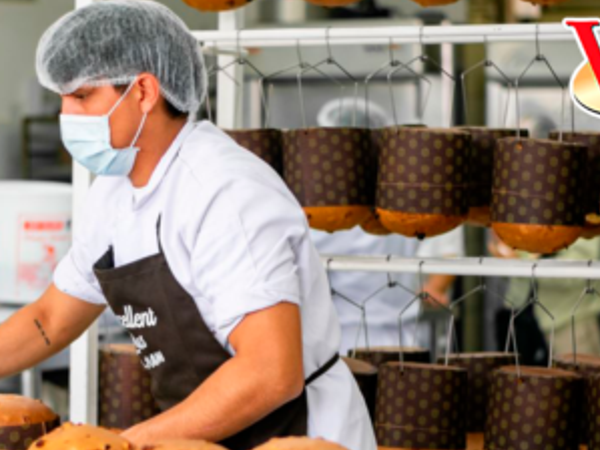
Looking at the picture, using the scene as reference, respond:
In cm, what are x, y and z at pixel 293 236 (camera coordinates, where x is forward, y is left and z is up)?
(233, 1, -2)

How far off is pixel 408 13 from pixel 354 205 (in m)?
4.82

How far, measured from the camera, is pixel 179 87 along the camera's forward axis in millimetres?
2413

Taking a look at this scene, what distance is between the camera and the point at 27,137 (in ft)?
29.0

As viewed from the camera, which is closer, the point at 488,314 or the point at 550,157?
the point at 550,157

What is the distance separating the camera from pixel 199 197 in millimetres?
2343

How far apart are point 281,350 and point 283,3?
6.06m

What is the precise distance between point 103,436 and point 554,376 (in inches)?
65.3

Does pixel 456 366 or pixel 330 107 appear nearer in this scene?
pixel 456 366

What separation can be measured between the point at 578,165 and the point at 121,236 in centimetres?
109

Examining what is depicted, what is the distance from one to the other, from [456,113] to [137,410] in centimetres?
456

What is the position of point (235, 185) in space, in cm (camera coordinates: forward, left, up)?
(233, 10, 6)

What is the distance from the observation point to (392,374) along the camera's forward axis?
3265 mm

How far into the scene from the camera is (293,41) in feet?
11.0

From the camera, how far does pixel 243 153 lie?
244cm

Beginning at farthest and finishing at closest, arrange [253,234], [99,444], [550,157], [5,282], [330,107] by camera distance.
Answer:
1. [330,107]
2. [5,282]
3. [550,157]
4. [253,234]
5. [99,444]

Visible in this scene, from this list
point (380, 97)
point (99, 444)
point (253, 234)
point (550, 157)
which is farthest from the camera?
point (380, 97)

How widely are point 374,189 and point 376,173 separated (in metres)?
0.04

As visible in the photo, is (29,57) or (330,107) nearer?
(330,107)

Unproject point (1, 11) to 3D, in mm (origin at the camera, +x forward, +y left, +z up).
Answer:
(8865, 1774, 1267)

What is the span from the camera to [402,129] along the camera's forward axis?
10.4 ft

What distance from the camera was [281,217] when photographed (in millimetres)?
2306

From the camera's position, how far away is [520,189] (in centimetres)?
312
